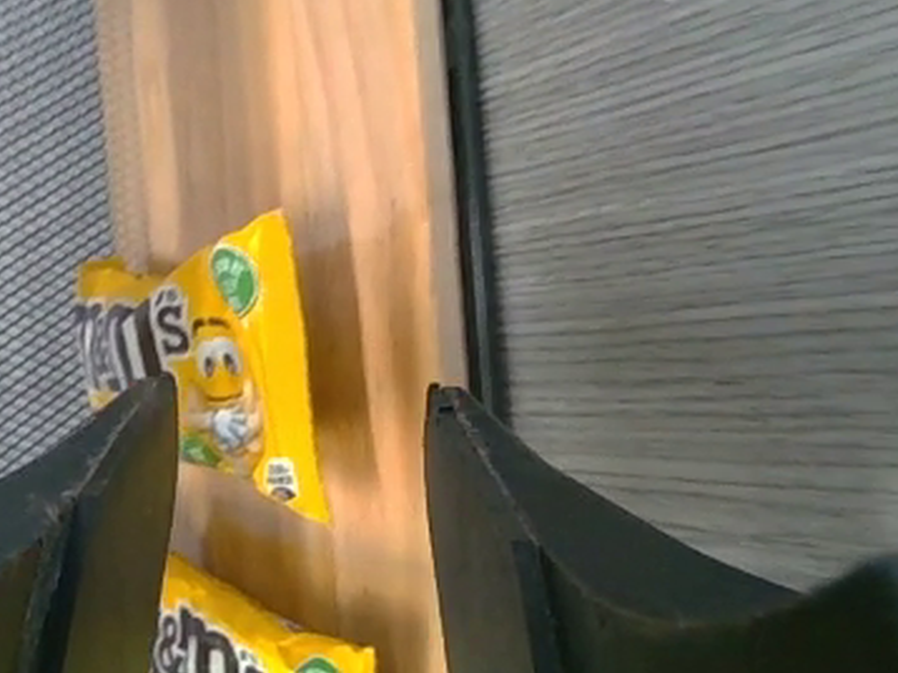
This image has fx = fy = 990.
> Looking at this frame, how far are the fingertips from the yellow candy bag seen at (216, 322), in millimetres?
approximately 78 mm
